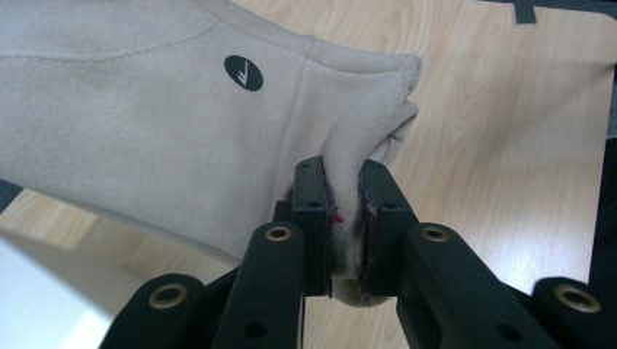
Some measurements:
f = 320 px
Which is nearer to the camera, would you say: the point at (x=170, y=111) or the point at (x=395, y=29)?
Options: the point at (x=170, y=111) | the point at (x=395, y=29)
the point at (x=170, y=111)
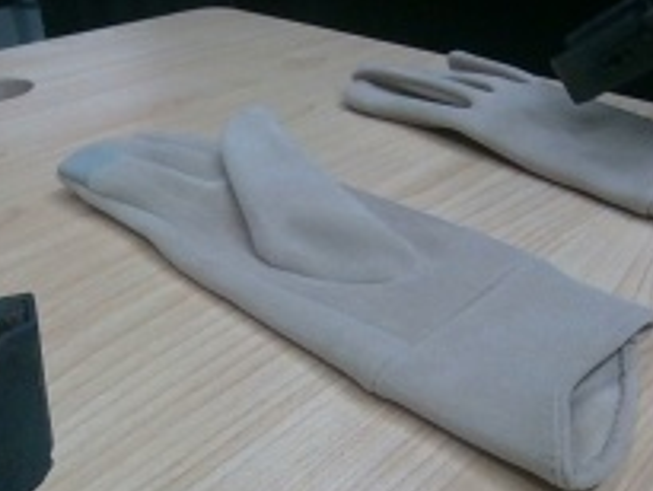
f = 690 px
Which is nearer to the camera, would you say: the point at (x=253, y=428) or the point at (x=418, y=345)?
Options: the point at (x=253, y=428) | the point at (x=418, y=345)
the point at (x=253, y=428)
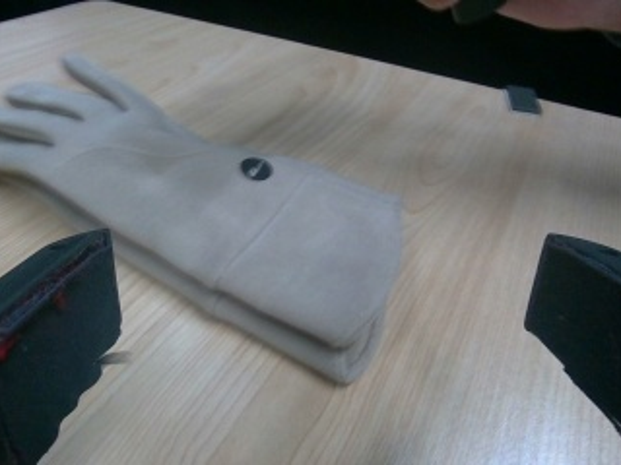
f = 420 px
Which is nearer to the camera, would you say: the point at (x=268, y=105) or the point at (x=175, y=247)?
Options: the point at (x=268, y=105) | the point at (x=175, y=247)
the point at (x=175, y=247)
